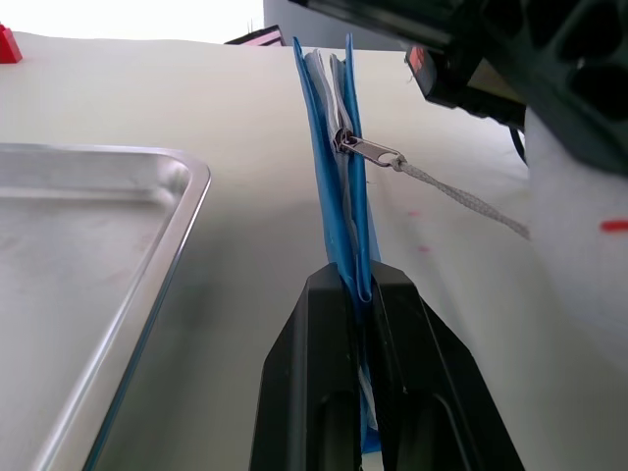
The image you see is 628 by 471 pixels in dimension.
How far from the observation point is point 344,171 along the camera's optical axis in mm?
105

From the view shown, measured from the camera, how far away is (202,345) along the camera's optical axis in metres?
0.162

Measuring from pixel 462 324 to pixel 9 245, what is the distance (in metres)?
0.241

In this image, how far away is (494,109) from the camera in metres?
0.100

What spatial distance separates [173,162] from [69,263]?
82 millimetres

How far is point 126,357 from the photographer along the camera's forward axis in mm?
126

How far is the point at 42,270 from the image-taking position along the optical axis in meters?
0.196

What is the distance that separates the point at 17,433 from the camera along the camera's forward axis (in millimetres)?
133

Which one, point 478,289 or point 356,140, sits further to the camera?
point 478,289

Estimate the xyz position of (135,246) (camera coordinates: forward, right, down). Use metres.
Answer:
(0.212, -0.099, 0.007)

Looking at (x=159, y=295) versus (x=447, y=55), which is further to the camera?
(x=159, y=295)

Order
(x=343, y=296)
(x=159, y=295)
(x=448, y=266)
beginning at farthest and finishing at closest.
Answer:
1. (x=448, y=266)
2. (x=159, y=295)
3. (x=343, y=296)

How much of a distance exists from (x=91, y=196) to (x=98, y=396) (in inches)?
6.77

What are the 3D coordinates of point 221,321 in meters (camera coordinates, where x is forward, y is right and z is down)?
(0.174, -0.042, 0.039)

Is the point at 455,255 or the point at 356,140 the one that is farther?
the point at 455,255

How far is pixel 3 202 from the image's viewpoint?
24.4 centimetres

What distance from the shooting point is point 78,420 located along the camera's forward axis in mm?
111

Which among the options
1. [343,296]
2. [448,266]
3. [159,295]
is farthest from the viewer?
[448,266]

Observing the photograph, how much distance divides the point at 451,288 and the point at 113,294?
6.45 inches

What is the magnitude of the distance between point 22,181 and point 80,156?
4.4 centimetres

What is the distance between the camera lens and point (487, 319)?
173 mm

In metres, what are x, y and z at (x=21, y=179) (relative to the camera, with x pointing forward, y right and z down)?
(0.244, -0.189, -0.036)

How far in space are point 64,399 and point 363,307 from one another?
131 mm
